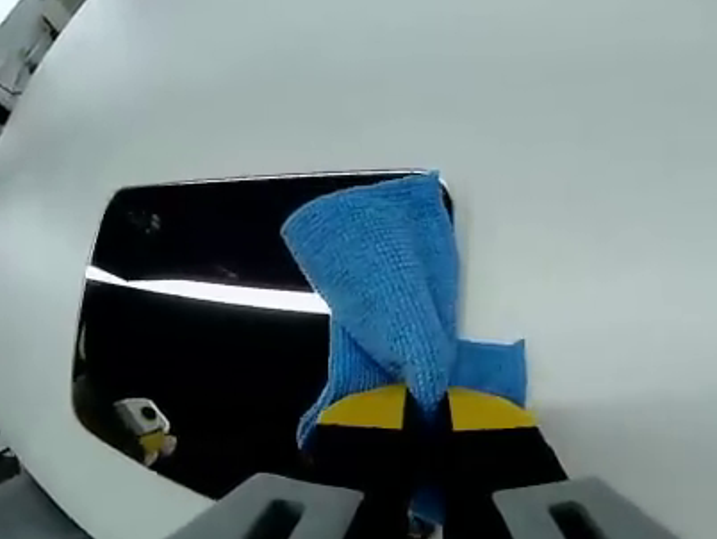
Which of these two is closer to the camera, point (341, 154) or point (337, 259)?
point (337, 259)

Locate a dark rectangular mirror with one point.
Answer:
(216, 306)

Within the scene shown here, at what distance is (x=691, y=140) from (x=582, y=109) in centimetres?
6.5

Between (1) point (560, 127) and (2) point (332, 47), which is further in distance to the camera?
(2) point (332, 47)

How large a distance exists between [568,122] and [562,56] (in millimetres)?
47

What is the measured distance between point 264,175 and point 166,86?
0.143 meters

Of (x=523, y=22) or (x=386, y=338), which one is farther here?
(x=523, y=22)

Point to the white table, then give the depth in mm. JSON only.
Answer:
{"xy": [600, 90], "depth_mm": 146}

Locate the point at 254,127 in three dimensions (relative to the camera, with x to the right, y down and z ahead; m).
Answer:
(-0.060, -0.077, 0.193)

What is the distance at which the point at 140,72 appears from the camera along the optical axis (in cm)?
25.3

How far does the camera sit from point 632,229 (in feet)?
0.421

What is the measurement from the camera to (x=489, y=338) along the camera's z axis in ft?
0.446

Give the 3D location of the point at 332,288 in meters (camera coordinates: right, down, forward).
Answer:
(-0.008, 0.006, 0.120)

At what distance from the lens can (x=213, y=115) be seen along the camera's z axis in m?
0.206

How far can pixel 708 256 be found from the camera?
114 mm

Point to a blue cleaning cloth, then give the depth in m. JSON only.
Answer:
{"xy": [389, 277], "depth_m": 0.112}

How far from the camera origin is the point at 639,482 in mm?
103

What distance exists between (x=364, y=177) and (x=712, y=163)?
0.590 ft

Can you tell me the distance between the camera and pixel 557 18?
0.533 feet

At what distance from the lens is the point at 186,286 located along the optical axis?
0.176 metres
